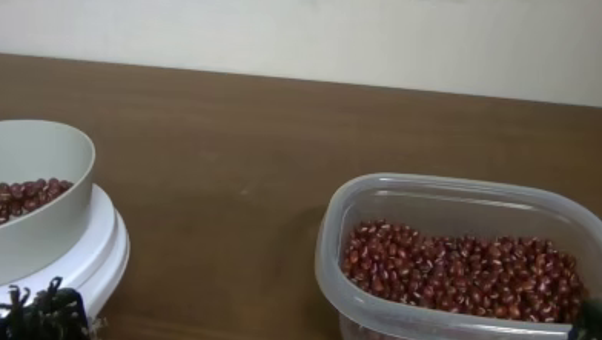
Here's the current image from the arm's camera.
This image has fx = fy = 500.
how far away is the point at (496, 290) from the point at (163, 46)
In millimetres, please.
Roughly 509 millimetres.
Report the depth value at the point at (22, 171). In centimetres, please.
Roughly 34.7 centimetres from the viewpoint.
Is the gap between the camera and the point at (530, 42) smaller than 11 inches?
No
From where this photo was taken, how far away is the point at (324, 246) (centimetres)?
25.9 centimetres.
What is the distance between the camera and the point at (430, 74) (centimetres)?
That's 59.9 centimetres.
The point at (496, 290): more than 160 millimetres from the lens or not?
Yes
